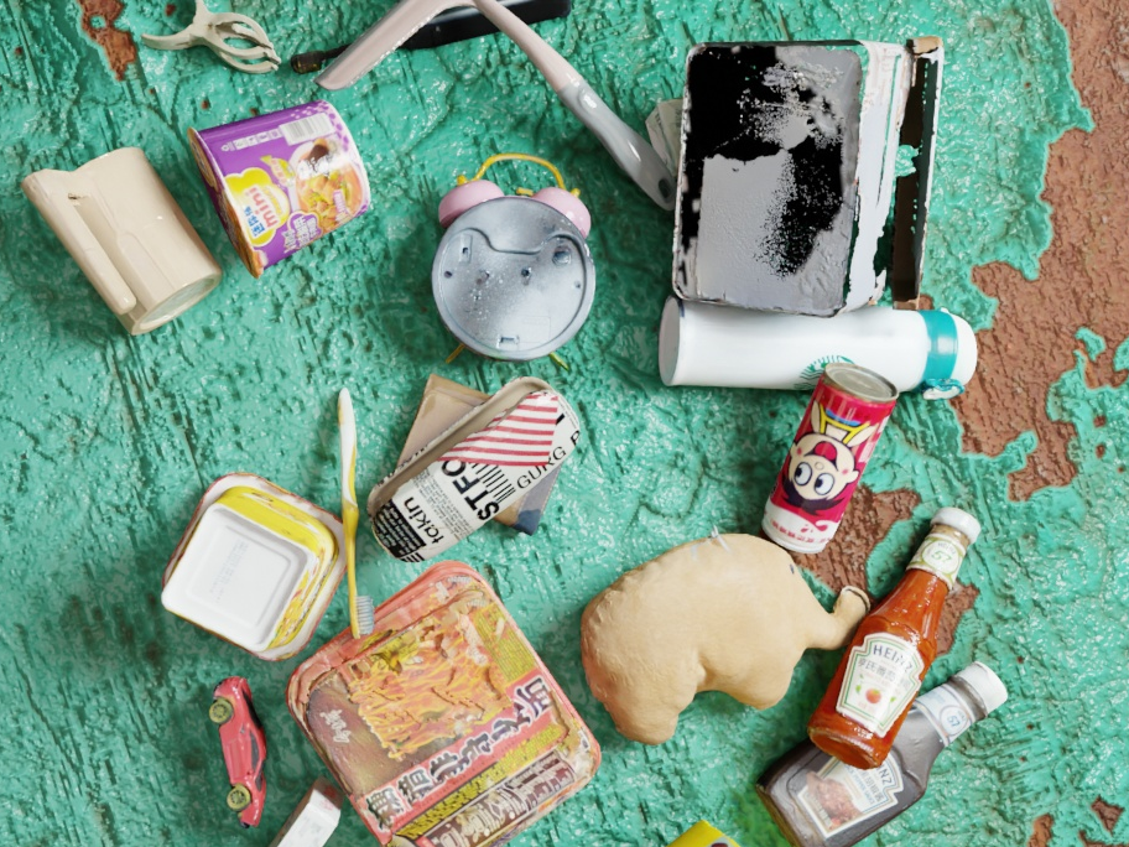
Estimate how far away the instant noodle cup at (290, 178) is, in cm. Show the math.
Edge pixels: (190, 129), (257, 277)
Physical span ≈ 11.4 cm
Apparent span = sqrt((257 - 190)^2 + (277 - 129)^2) = 162 px
Focal length ≈ 1140 px
Depth = focal length * physical span / apparent span = 1140 * 11.4 / 162 = 80.2 cm
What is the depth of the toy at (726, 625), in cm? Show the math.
Edge pixels: (589, 688), (864, 592)
Physical span ≈ 21.2 cm
Apparent span = sqrt((864 - 589)^2 + (688 - 592)^2) = 291 px
Depth = focal length * physical span / apparent span = 1140 * 21.2 / 291 = 83.1 cm
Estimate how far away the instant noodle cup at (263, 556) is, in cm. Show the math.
Edge pixels: (297, 495), (223, 639)
Physical span ≈ 11.1 cm
Apparent span = sqrt((297 - 223)^2 + (639 - 495)^2) = 162 px
Depth = focal length * physical span / apparent span = 1140 * 11.1 / 162 = 78.1 cm
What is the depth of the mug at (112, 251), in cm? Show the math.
Edge pixels: (43, 170), (151, 331)
Physical span ≈ 13.3 cm
Apparent span = sqrt((151 - 43)^2 + (331 - 170)^2) = 194 px
Depth = focal length * physical span / apparent span = 1140 * 13.3 / 194 = 78.2 cm
